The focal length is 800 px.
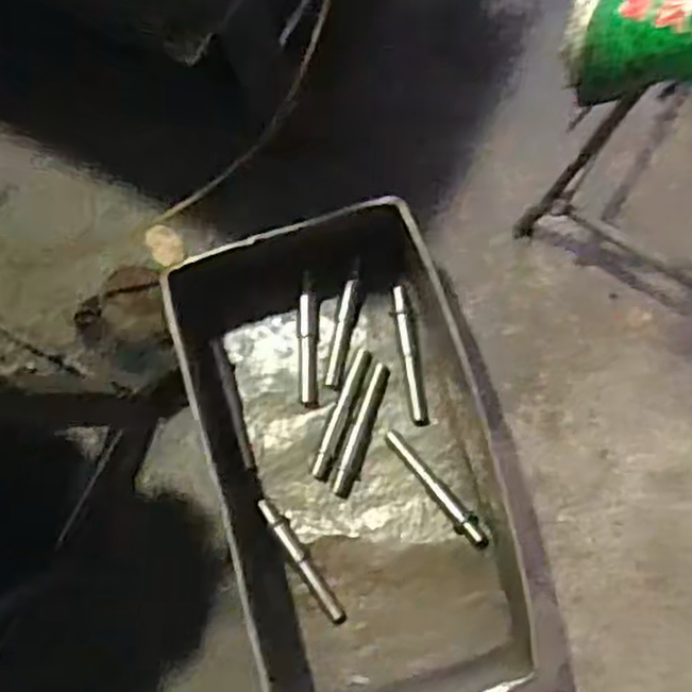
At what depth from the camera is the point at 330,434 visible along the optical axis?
1.099 m

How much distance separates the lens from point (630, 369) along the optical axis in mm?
1102

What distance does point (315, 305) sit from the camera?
1128mm

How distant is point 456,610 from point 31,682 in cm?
56.2

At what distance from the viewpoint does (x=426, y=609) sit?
105.0 cm

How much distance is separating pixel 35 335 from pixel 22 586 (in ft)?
1.160

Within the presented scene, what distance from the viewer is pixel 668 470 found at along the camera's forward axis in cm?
108.6

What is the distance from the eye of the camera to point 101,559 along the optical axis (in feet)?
3.567

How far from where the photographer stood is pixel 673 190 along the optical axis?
1.137m

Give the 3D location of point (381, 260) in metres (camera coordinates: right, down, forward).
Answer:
(0.049, -0.119, 1.121)

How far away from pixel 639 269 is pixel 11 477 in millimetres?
893

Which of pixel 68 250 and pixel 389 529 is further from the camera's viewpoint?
pixel 68 250

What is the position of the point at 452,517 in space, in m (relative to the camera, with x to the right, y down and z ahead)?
(0.143, 0.231, 1.068)

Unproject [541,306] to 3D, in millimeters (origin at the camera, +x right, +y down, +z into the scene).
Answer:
(275, -55, 1121)

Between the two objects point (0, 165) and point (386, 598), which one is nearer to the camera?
point (386, 598)

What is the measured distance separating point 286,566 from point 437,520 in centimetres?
21.3

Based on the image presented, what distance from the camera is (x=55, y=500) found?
1073 mm

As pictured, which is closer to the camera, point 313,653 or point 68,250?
point 313,653

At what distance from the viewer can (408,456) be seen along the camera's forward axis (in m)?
1.094

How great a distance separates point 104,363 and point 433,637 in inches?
22.28

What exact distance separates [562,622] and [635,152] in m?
0.661
